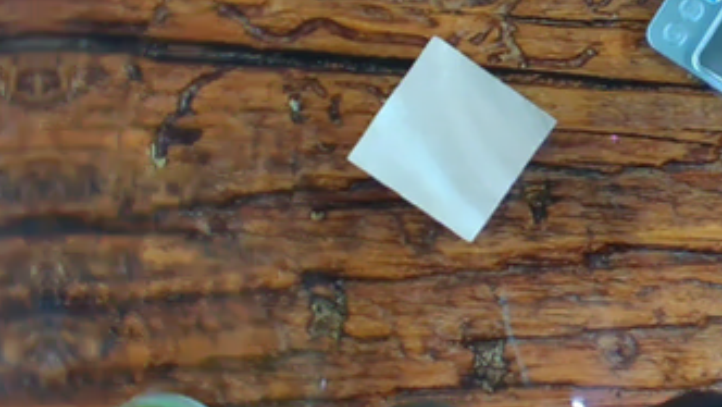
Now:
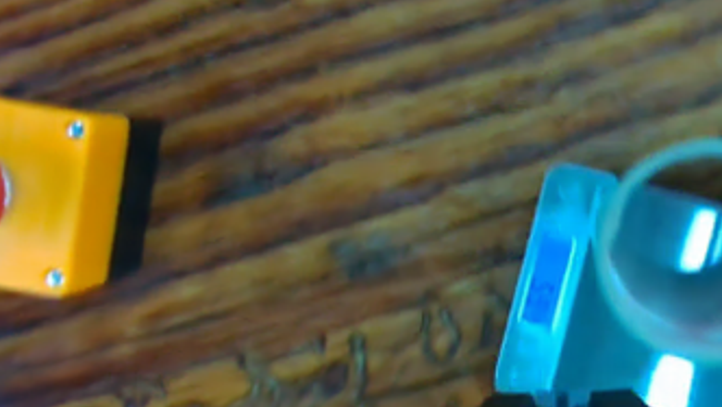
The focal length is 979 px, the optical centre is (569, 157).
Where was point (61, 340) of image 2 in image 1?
out of view
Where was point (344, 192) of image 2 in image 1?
out of view
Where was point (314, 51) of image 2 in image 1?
out of view
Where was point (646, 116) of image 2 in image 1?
out of view
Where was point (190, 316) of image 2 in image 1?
out of view
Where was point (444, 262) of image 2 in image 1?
out of view
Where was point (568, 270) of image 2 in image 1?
out of view
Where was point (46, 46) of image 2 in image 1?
out of view
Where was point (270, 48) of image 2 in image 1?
out of view
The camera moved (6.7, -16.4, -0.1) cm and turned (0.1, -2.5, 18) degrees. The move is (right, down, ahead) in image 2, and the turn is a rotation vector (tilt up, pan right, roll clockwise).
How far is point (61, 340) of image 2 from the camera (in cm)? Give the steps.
In image 1: out of view, so can't triangulate
Estimated depth ≈ 44.7 cm
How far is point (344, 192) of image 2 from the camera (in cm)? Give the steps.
In image 1: out of view, so can't triangulate
Estimated depth ≈ 44.3 cm
